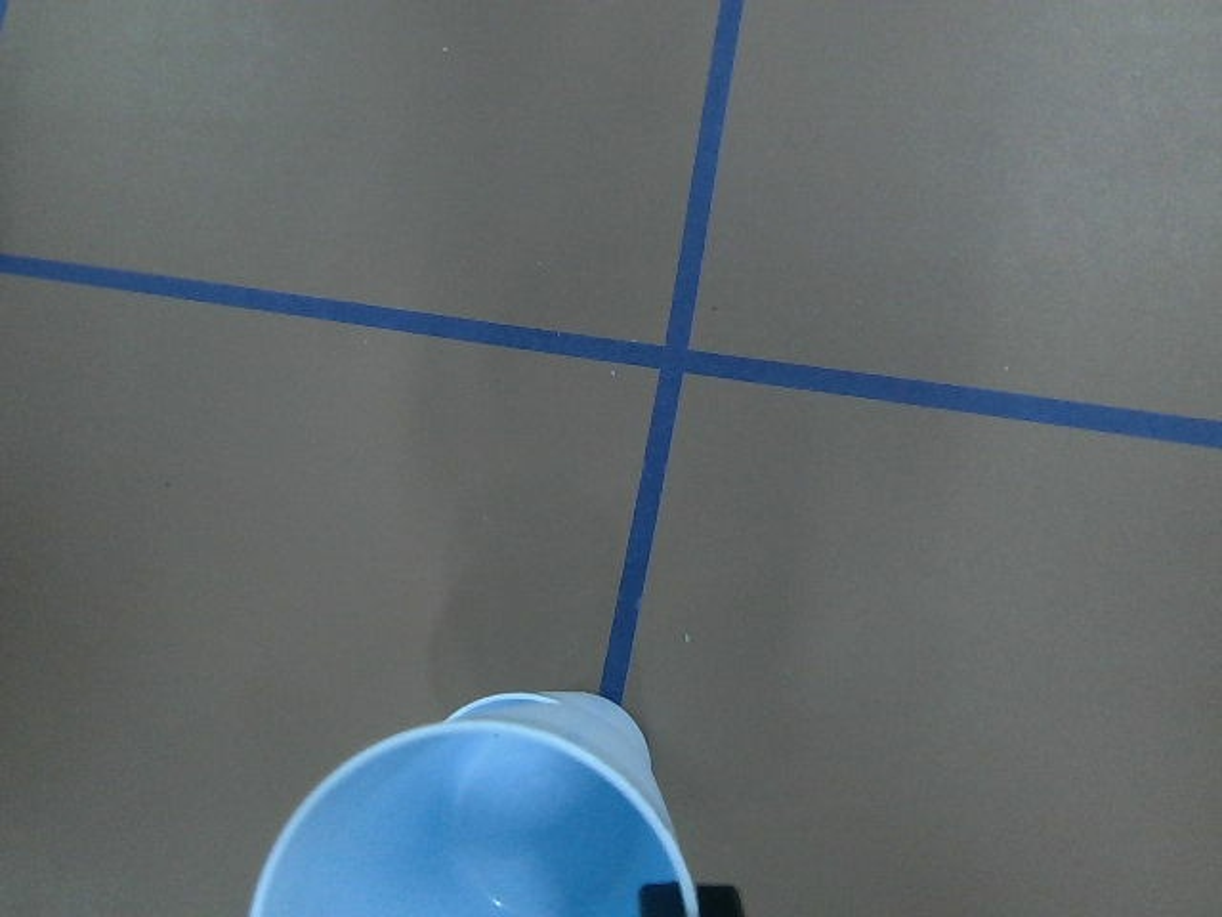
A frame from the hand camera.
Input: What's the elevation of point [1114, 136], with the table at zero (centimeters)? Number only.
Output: 0.0
